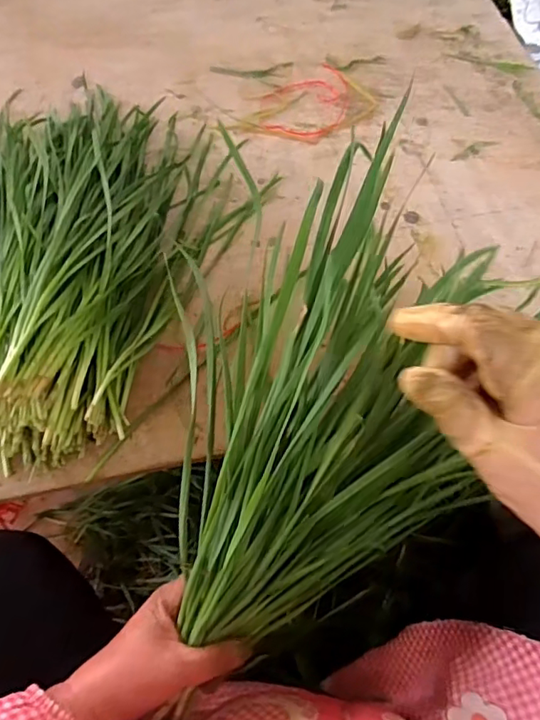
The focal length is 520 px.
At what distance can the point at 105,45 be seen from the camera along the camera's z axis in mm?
691

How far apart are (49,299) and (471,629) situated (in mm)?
420

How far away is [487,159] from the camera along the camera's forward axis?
0.613 meters

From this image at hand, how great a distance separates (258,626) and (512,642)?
177 millimetres

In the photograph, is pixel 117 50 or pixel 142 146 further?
pixel 117 50

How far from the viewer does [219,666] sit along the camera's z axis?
1.126 ft

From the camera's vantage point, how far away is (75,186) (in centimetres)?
51.4

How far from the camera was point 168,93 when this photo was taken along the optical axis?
660mm

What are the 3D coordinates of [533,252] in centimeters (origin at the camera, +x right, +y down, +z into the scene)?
(28.2, -11.5, 55.1)

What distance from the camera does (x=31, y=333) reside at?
1.318ft

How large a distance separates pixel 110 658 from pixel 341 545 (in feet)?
0.558

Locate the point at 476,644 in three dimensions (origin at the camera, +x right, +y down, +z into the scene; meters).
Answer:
(0.151, 0.208, 0.378)

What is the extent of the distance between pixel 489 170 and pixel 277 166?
249mm

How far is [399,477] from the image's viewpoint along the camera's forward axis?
0.352 m

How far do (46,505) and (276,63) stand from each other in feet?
2.363

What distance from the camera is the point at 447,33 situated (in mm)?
711

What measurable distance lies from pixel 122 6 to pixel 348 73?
1.108 ft

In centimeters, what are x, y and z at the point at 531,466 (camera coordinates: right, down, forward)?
(10.6, 4.3, 20.9)

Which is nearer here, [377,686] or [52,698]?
[52,698]

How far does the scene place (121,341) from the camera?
0.477 metres

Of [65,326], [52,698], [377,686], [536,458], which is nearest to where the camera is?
[536,458]

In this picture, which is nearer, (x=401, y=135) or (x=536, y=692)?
(x=536, y=692)

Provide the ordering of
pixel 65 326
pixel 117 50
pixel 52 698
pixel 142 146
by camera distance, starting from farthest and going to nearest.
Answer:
pixel 117 50
pixel 142 146
pixel 65 326
pixel 52 698
